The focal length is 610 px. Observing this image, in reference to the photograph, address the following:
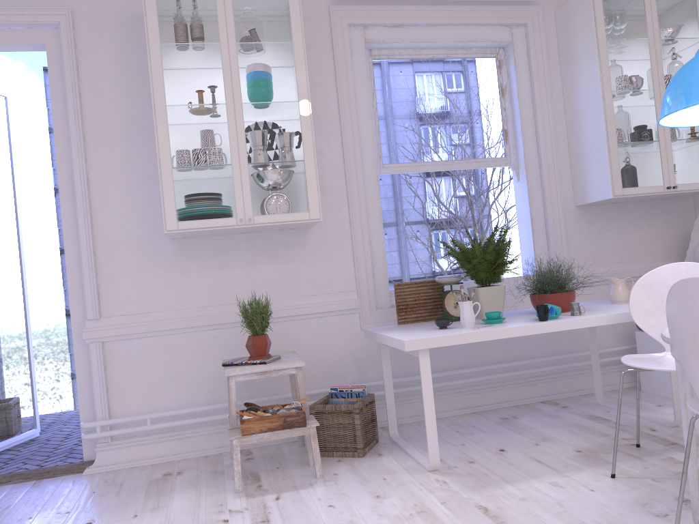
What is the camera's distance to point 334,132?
3702 mm

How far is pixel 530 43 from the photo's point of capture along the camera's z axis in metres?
4.03

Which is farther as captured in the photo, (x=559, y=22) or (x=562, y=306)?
(x=559, y=22)

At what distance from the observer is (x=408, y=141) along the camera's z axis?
13.0 ft

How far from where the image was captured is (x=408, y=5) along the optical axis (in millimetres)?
3823

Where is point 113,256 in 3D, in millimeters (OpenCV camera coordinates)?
(-1321, -29, 3391)

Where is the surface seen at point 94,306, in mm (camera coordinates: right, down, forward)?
(-1404, 246, 3333)

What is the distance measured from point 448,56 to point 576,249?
155cm

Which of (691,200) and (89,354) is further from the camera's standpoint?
(691,200)

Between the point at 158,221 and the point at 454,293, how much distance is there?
172 centimetres

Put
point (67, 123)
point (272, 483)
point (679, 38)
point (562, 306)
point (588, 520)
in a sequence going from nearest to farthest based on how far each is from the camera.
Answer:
point (588, 520) < point (272, 483) < point (562, 306) < point (67, 123) < point (679, 38)

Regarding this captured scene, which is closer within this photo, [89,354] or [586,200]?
[89,354]

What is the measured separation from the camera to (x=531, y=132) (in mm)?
4042

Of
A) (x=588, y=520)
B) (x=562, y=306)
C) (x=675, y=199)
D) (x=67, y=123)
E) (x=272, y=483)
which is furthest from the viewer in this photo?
(x=675, y=199)

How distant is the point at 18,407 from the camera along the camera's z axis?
405 centimetres

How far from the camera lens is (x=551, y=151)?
4.02m

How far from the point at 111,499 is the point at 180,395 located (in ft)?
2.37

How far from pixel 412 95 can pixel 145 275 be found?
2035mm

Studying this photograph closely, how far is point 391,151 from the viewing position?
3934 millimetres

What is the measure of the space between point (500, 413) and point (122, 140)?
2.74m

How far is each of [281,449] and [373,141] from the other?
1.92 meters

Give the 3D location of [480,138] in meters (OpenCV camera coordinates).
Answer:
(0.88, -0.84, 4.08)

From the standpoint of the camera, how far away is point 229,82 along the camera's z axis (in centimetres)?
318
